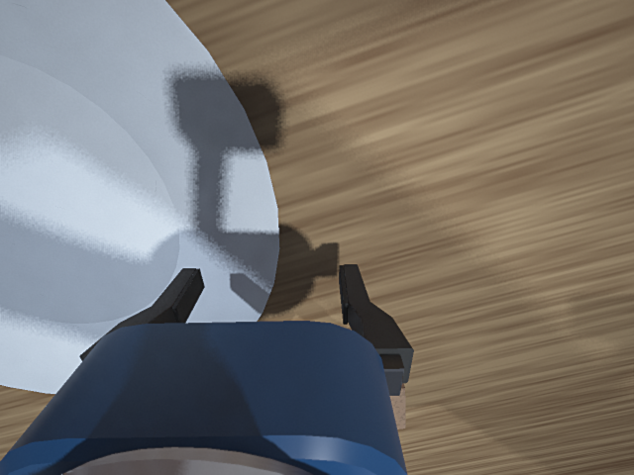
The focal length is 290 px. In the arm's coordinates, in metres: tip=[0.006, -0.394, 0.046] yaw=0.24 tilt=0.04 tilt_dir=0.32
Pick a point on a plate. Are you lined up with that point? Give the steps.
Plate: pixel (119, 181)
Where the gripper would land: (273, 261)
Offset right in the image ≈ -0.070 m
Offset up in the image ≈ 0.042 m
Image right, in the arm's axes = (cos(yaw), sin(yaw)) = (cos(0.24), sin(0.24)) = (0.971, 0.238)
Image up, in the arm's axes = (-sin(yaw), cos(yaw)) = (-0.238, 0.971)
Move = offset right × image right + offset up × image up = -0.070 × (0.971, 0.238) + 0.042 × (-0.238, 0.971) = (-0.078, 0.024) m
Goal = tip + move = (0.006, -0.394) + (-0.078, 0.024) = (-0.072, -0.370) m
Length of the move = √((-0.078)² + 0.024²) = 0.082 m
Lined up (within 0.02 m)? 0.082 ≥ 0.02, so no
